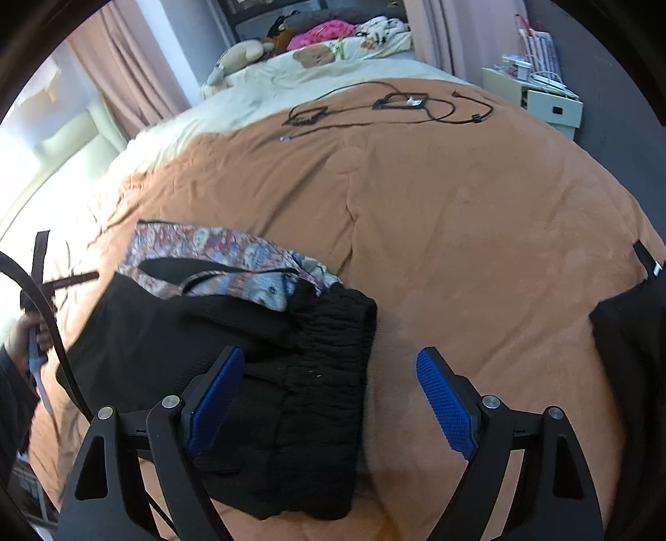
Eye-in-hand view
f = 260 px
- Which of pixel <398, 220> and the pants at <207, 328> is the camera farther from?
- Looks like pixel <398, 220>.
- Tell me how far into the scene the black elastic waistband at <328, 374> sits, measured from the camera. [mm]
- It's about 166 millimeters away.
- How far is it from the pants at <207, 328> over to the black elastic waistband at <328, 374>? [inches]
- ~4.1 inches
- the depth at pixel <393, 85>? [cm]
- 51.4 centimeters.
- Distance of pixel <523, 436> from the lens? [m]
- The depth is 0.054 meters.
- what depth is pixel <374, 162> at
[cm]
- I'd estimate 31.7 centimeters.
